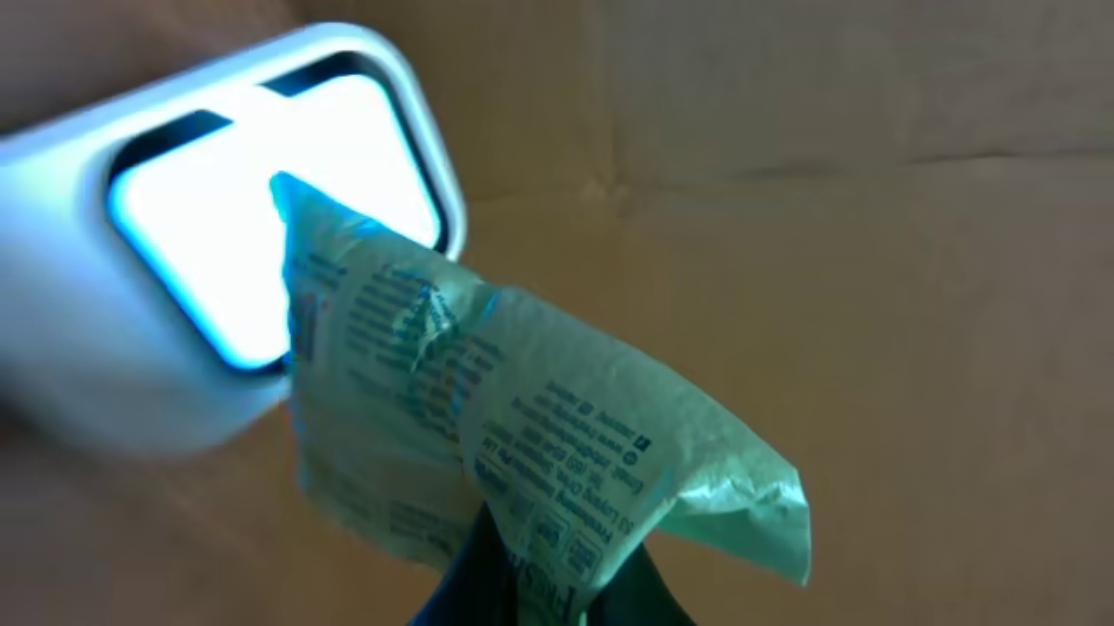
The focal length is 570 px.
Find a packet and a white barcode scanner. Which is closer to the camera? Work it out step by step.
Packet: at (470, 400), depth ~ 8.6 cm
White barcode scanner: at (145, 338), depth ~ 13.9 cm
Depths: 8.6 < 13.9
Closer: packet
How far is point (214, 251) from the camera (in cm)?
14.3
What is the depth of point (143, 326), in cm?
13.7
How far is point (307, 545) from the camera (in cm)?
24.9
